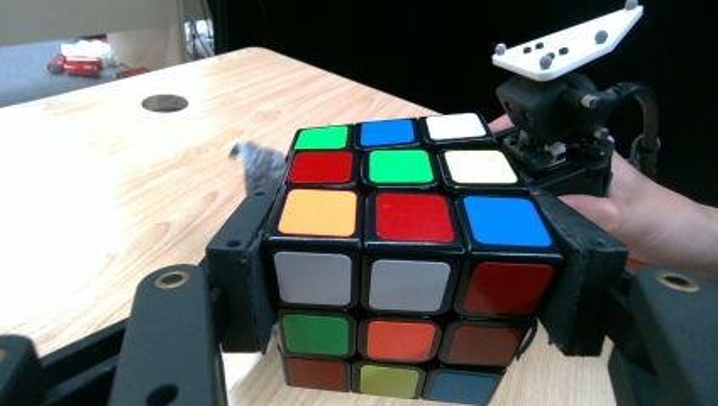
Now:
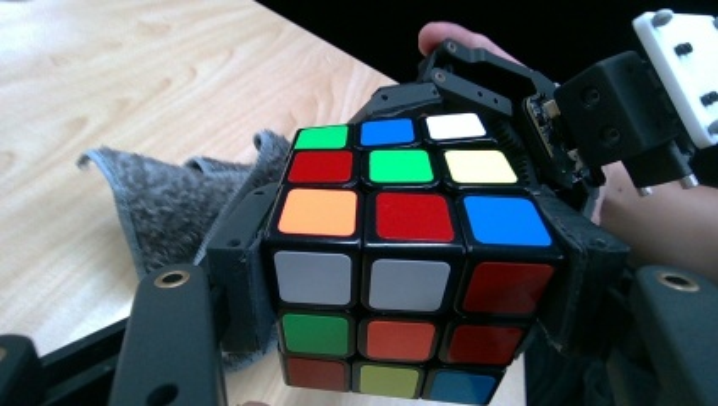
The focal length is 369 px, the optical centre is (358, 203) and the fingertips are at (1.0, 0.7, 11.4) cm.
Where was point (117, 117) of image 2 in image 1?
[238, 189]
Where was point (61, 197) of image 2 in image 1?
[197, 254]
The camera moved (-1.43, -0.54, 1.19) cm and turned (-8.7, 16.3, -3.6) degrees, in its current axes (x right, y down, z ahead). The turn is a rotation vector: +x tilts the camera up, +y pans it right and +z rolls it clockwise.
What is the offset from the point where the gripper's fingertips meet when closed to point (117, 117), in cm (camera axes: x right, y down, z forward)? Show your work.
In image 1: (238, 189)
Lens distortion: small, but the point shifts too little to triangulate reliably
Depth by eye ~ 26.3 cm
Right of the camera ~ -17.4 cm
Down from the camera ~ -6.2 cm
From the fingertips = (right, down, depth) - fingertips = (-17.4, -6.2, 26.3) - (1.0, 0.7, 11.4) = (-18.4, -6.9, 14.9) cm
Between the fingers? no
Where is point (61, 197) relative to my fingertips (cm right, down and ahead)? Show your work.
In image 1: (197, 254)
Lens distortion: small, but the point shifts too little to triangulate reliably
Depth by eye ~ 20.6 cm
Right of the camera ~ -16.8 cm
Down from the camera ~ -0.3 cm
From the fingertips = (right, down, depth) - fingertips = (-16.8, -0.3, 20.6) - (1.0, 0.7, 11.4) = (-17.8, -1.0, 9.2) cm
Between the fingers? no
